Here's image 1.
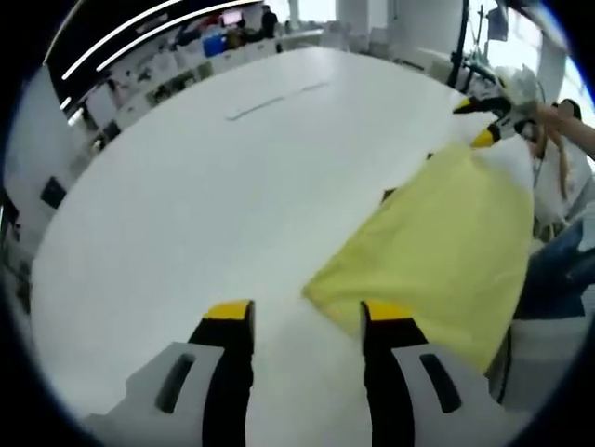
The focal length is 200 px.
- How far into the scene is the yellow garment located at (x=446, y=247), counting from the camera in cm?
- 17.2cm
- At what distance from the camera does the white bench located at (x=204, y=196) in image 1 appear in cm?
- 24.3cm
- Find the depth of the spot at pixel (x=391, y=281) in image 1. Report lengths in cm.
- 16.2cm
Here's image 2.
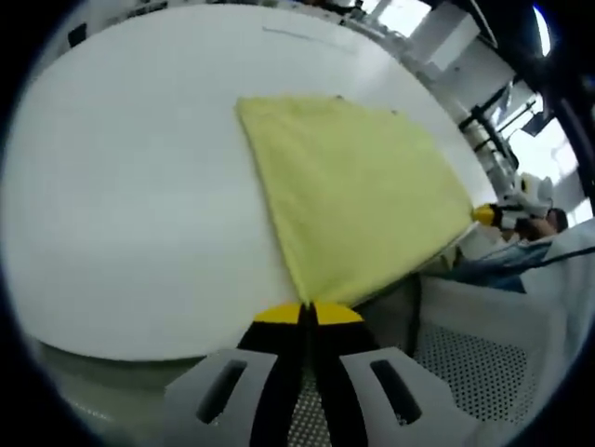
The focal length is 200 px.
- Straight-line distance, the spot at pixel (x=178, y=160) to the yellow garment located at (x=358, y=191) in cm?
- 15.5cm
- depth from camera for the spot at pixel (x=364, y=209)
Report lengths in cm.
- 16.7cm
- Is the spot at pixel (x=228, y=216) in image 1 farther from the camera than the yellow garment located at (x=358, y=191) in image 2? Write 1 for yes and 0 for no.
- 1
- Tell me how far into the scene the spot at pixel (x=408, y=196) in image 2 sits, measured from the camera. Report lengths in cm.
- 20.1cm
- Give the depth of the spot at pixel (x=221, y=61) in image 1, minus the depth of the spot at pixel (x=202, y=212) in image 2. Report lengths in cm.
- 134.5cm
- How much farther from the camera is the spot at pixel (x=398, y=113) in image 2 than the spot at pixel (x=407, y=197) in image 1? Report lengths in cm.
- 9.6cm
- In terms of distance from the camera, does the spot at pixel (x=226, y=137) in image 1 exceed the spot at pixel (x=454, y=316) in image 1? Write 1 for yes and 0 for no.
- 1
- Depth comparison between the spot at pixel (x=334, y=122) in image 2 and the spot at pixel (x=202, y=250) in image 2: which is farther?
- the spot at pixel (x=334, y=122) in image 2
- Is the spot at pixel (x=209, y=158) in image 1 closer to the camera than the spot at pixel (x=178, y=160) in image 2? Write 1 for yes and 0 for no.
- 0
